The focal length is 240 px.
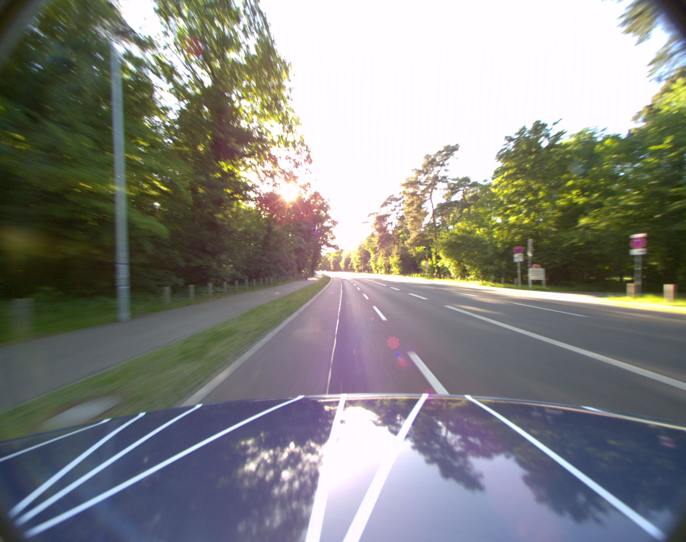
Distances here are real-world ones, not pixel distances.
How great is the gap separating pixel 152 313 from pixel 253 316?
388 centimetres

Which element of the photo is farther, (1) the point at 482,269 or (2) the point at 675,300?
(1) the point at 482,269

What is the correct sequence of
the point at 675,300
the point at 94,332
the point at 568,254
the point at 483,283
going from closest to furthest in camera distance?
the point at 94,332
the point at 675,300
the point at 568,254
the point at 483,283

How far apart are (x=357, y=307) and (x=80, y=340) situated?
8.65 metres

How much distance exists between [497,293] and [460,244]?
16.9 m

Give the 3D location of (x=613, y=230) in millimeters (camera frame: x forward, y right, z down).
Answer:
(17590, 19680, -3148)

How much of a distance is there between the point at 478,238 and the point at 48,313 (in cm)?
3451

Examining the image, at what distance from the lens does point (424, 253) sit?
192 ft

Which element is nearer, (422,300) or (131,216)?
(131,216)

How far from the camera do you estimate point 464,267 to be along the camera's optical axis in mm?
30464

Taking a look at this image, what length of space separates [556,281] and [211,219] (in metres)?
28.0

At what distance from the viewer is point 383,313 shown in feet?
30.0

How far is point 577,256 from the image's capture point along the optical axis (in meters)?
18.7

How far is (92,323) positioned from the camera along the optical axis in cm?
751

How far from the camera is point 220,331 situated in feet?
22.0

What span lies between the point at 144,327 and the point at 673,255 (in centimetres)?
3361

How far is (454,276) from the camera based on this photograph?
104 feet

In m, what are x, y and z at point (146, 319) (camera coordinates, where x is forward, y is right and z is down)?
(8.38, -6.89, 1.58)

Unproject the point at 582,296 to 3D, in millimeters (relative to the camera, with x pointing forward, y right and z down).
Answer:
(15032, 14871, 1431)

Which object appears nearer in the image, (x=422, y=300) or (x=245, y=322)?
(x=245, y=322)

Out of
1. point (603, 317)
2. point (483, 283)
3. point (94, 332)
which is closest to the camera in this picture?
point (94, 332)

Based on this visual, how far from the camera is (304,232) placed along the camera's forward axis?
4911cm

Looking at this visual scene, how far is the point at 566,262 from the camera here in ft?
63.3
